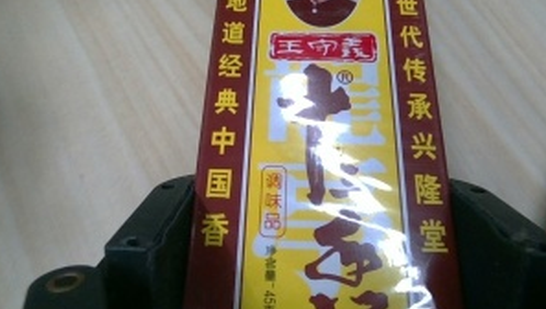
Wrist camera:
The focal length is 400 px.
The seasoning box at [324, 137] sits 83 mm from the camera.
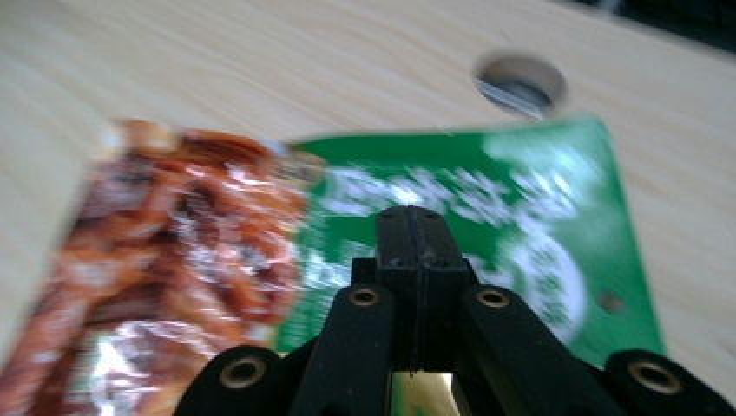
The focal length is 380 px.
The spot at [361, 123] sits 193 mm from the camera.
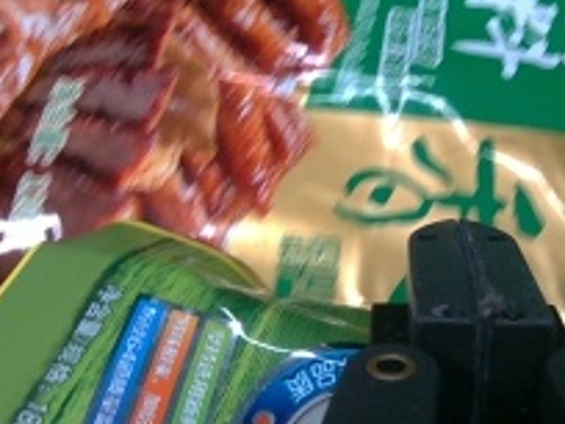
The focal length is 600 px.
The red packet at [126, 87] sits 155 mm from the camera.
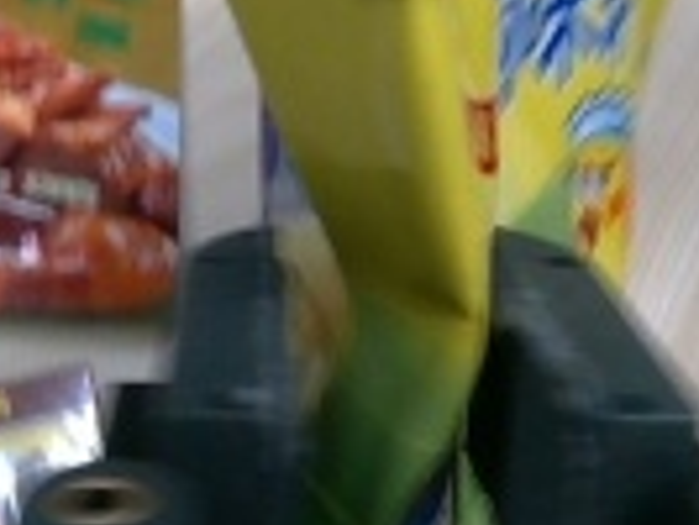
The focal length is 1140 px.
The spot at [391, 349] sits 90 mm from the camera.
